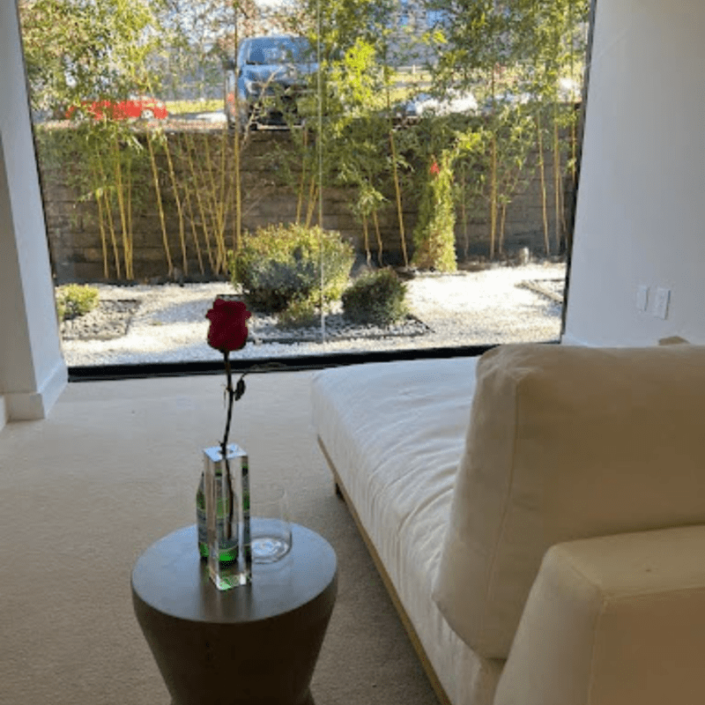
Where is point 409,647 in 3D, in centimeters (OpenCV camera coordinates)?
(13, 69, 175)

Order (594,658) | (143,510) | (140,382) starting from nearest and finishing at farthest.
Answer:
1. (594,658)
2. (143,510)
3. (140,382)

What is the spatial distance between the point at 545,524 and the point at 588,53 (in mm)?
3643

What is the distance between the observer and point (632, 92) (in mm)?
3502

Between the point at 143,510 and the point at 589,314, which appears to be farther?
the point at 589,314

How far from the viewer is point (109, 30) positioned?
3.56 metres

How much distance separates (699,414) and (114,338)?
3.49 meters

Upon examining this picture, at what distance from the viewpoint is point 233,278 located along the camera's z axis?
4004mm

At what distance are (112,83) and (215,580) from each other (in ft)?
10.1

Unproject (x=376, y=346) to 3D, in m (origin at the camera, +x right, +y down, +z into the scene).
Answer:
(0.14, -0.03, 4.22)

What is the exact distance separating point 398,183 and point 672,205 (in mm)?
1428

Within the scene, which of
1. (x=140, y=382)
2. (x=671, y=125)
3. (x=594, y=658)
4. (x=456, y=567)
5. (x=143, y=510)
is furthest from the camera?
(x=140, y=382)

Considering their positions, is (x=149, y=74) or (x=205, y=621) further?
(x=149, y=74)

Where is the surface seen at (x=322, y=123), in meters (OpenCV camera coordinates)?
(-0.16, -1.20, 3.88)

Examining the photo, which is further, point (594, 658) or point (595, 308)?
point (595, 308)

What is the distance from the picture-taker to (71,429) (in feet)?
10.3

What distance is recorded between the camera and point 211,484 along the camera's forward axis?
124 centimetres

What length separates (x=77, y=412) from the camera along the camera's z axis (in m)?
3.36

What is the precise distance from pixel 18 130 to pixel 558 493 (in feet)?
10.4

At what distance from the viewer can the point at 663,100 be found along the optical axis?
326 cm

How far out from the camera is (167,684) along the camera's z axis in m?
1.29

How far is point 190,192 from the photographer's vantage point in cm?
384

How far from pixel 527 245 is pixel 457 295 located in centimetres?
49
